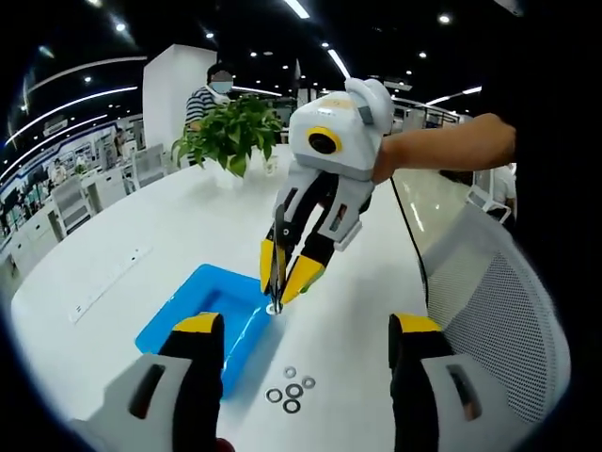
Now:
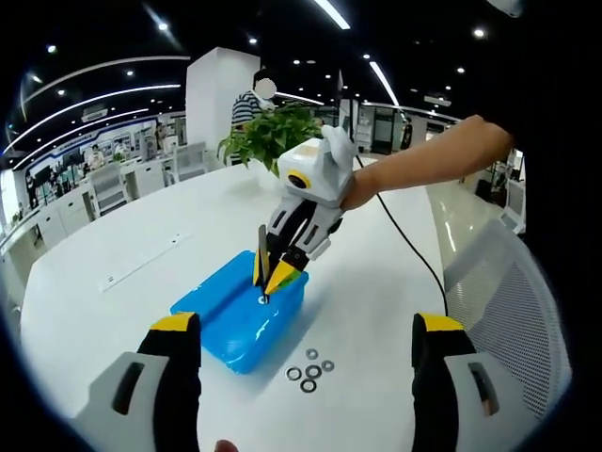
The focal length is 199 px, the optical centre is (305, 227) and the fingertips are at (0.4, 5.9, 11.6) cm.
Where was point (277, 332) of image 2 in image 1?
[250, 351]
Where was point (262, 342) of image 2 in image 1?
[236, 363]
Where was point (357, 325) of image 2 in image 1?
[335, 334]
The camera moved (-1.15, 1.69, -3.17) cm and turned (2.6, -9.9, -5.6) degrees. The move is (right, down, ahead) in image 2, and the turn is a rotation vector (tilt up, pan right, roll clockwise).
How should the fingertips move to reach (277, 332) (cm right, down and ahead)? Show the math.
Same point in image 1: (250, 351)
Lens distortion: too large to triangulate
Estimated depth ≈ 23.0 cm
Right of the camera ≈ -3.6 cm
Down from the camera ≈ 13.7 cm
Offset = (right, down, depth) - fingertips = (-3.6, 13.7, 23.0) - (0.4, 5.9, 11.6) = (-4.0, 7.8, 11.4) cm
Is that point where the fingertips would close? no
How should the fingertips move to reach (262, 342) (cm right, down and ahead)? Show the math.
Same point in image 1: (236, 363)
Lens distortion: too large to triangulate
Estimated depth ≈ 19.9 cm
Right of the camera ≈ -4.9 cm
Down from the camera ≈ 13.3 cm
Offset = (right, down, depth) - fingertips = (-4.9, 13.3, 19.9) - (0.4, 5.9, 11.6) = (-5.3, 7.4, 8.3) cm
Is that point where the fingertips would close? no
